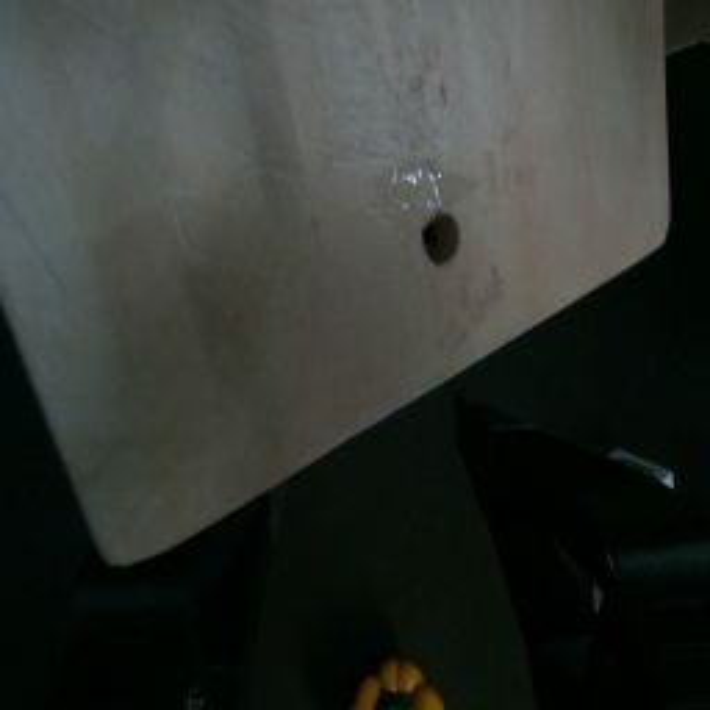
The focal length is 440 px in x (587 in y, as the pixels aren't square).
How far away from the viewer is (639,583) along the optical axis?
7.2cm

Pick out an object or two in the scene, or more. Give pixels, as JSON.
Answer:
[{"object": "pale wood panel", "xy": [306, 250]}]

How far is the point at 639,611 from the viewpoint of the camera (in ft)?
0.236
